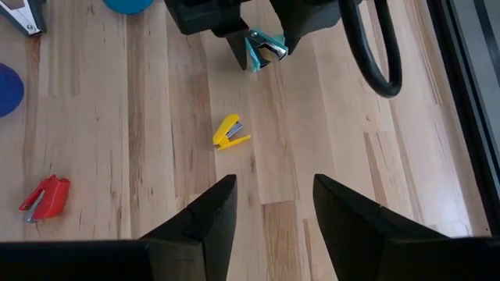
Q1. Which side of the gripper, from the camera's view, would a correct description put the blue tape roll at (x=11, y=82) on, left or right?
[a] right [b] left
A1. b

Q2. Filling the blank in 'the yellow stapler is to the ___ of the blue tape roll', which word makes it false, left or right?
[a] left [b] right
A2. a

